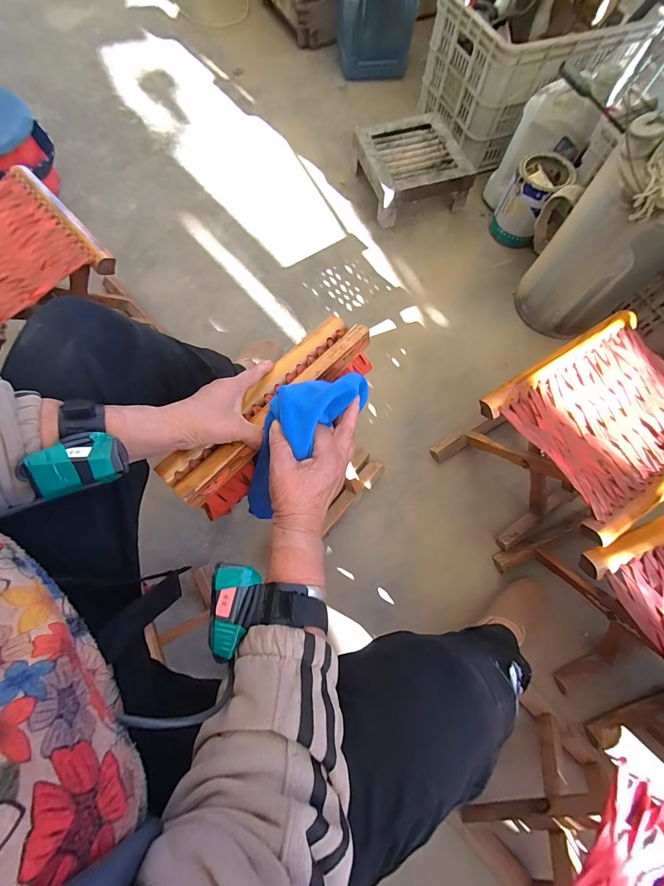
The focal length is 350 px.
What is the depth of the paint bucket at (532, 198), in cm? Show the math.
Edges: (559, 154), (498, 243)
Real size ≈ 29.0 cm
Apparent size = √((559 − 498)² + (243 − 154)²) = 108 px
Distance = focal length × real size ÷ apparent size = 350 × 29.0 ÷ 108 = 94.0 cm
